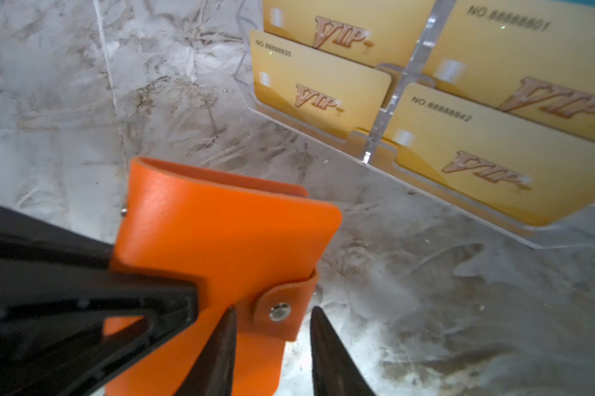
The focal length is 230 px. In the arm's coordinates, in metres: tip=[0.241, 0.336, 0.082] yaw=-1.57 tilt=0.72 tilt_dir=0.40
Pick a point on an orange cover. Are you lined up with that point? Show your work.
Orange cover: pixel (234, 232)
Where the gripper would land if lowered straight down: (272, 320)
Error right in the picture ≈ -0.003 m
Error up in the picture ≈ 0.033 m
Picture right, in the arm's axes = (cos(yaw), sin(yaw)) = (cos(-1.57), sin(-1.57)) = (0.001, -1.000)
Picture up, in the arm's axes = (-sin(yaw), cos(yaw)) = (1.000, 0.001)
Move = error right × picture right + error up × picture up = -0.003 × (0.001, -1.000) + 0.033 × (1.000, 0.001) = (0.033, 0.003) m
Goal = tip + move = (0.241, 0.336) + (0.033, 0.003) = (0.274, 0.339) m
Length of the move = √(0.033² + 0.003²) = 0.033 m
Lined up (within 0.02 m)? 0.033 ≥ 0.02, so no
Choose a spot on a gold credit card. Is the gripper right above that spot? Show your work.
Gold credit card: pixel (364, 24)
Where the gripper would land if lowered straight down: (272, 320)
Error right in the picture ≈ 0.044 m
Error up in the picture ≈ 0.124 m
Picture right, in the arm's axes = (cos(yaw), sin(yaw)) = (cos(-1.57), sin(-1.57)) = (0.001, -1.000)
Picture up, in the arm's axes = (-sin(yaw), cos(yaw)) = (1.000, 0.001)
Move = error right × picture right + error up × picture up = 0.044 × (0.001, -1.000) + 0.124 × (1.000, 0.001) = (0.124, -0.044) m
Goal = tip + move = (0.241, 0.336) + (0.124, -0.044) = (0.365, 0.292) m
Length of the move = √(0.124² + (-0.044)²) = 0.132 m
Lined up (within 0.02 m)? 0.132 ≥ 0.02, so no
